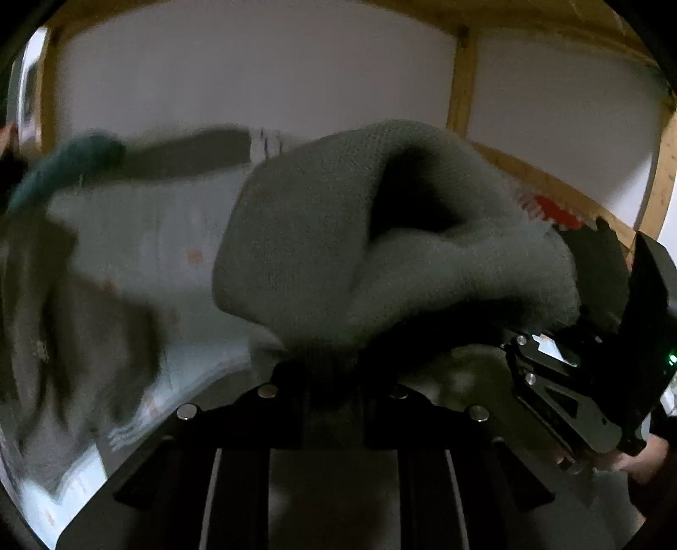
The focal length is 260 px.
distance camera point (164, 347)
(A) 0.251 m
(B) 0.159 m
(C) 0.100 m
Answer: A
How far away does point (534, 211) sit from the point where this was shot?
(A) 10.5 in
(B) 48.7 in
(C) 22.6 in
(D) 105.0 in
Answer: C
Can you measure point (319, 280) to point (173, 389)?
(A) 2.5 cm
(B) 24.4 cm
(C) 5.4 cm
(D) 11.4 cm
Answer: B
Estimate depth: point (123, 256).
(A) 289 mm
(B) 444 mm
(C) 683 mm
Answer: A
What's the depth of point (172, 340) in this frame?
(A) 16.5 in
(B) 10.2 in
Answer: B
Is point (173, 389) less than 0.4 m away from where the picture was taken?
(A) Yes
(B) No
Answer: A
